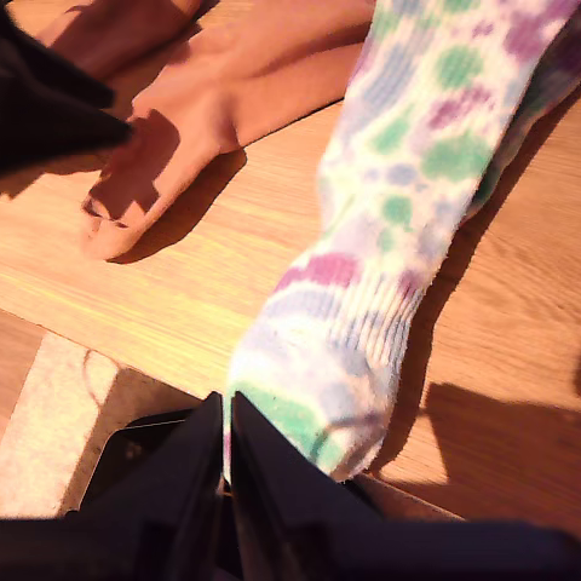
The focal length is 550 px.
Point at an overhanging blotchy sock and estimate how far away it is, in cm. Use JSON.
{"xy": [447, 65], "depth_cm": 22.8}
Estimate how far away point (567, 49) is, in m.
0.25
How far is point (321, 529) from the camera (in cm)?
5.8
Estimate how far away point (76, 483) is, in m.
1.13
